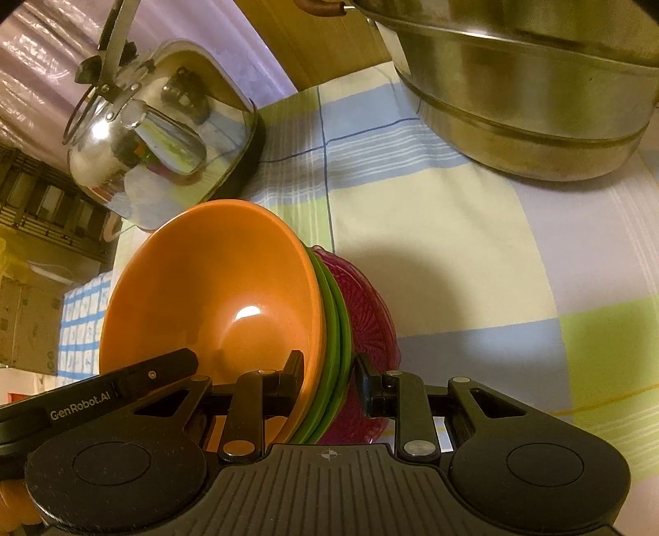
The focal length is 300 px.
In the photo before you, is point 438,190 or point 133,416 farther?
point 438,190

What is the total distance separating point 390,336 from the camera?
7.45 inches

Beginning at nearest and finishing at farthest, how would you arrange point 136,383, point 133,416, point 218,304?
1. point 133,416
2. point 136,383
3. point 218,304

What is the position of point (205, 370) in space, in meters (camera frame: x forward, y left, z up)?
(0.190, 0.082, -0.057)

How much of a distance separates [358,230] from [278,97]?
0.271 metres

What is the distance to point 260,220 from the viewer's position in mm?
144

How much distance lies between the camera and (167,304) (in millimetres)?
181

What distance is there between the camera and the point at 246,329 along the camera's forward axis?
19.3cm

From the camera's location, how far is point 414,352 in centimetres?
21.7

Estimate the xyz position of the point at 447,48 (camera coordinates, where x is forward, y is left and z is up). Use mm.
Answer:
(131, -71, 139)

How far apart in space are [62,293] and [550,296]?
1.852 meters

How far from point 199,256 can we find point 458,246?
0.621ft

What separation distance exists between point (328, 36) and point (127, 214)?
334 millimetres

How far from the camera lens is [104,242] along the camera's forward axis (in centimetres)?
157.6

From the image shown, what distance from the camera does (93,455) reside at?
0.142 ft

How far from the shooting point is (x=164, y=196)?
288mm

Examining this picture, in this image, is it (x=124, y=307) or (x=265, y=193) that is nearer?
(x=124, y=307)

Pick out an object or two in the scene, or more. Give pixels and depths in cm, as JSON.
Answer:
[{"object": "orange bowl", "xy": [214, 297], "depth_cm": 19.4}]
